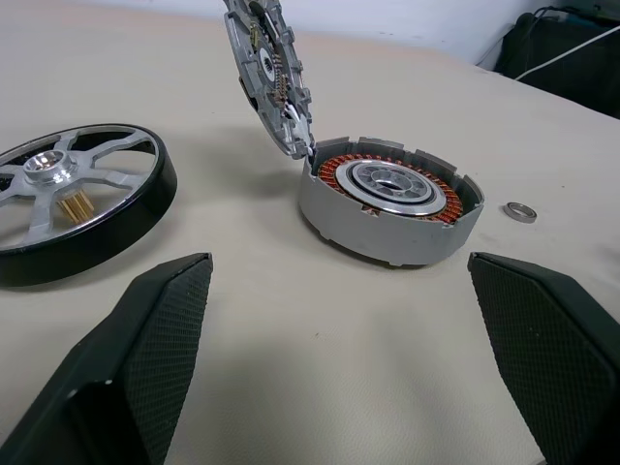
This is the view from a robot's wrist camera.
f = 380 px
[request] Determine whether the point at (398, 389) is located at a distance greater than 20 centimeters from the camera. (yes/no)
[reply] No.
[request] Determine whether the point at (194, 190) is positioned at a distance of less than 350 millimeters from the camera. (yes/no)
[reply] Yes.
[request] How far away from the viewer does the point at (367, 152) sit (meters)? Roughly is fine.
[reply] About 0.23 meters.
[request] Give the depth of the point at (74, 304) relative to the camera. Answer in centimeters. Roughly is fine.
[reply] About 14 centimeters.
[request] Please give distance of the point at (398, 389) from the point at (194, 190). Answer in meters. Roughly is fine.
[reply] About 0.15 meters.
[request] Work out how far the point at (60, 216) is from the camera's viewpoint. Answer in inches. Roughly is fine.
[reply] About 6 inches.
